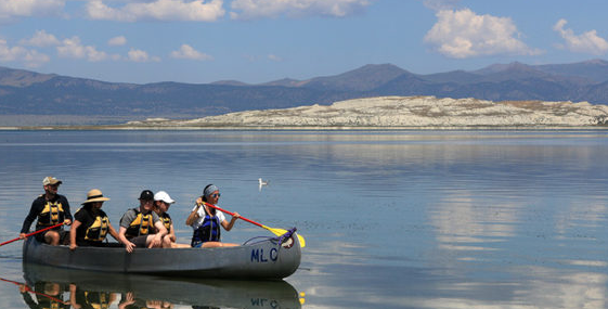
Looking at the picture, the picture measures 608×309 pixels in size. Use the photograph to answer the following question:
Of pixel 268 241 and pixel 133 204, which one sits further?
pixel 133 204

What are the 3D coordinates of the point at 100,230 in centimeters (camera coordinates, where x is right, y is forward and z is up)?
(-470, 2118, -175)

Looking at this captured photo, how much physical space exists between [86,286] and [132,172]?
129ft

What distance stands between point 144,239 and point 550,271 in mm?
9232

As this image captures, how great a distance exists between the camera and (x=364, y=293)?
1839cm

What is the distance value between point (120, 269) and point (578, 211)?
1931cm

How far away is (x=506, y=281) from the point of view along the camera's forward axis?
64.5 ft

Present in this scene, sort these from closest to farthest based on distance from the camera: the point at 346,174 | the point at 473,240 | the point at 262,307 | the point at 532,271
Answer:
1. the point at 262,307
2. the point at 532,271
3. the point at 473,240
4. the point at 346,174

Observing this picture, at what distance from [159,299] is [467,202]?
21.4 m

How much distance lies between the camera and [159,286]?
19.4m

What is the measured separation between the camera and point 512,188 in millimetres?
44730

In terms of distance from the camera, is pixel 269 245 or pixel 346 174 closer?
pixel 269 245

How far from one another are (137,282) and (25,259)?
173 inches

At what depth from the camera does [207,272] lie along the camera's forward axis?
65.2 feet

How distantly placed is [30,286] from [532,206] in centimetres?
2169

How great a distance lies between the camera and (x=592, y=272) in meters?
20.7

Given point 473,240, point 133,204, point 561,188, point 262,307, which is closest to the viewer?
point 262,307

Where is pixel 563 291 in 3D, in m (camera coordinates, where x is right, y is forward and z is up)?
(5.22, 18.52, -2.75)

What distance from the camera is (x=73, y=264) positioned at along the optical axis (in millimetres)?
21273

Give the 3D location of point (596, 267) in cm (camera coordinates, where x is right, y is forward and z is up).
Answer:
(685, 2149, -264)

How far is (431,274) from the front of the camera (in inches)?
808

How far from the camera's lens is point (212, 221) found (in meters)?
21.0

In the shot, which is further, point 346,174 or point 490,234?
point 346,174
